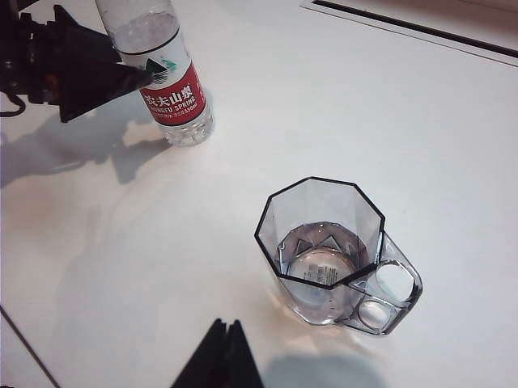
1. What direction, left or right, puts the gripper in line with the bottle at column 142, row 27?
left
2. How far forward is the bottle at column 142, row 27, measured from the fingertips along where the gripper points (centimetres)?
27.9 cm
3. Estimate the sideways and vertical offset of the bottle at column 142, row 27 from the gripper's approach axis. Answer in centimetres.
10.0 cm to the left, 3.7 cm up
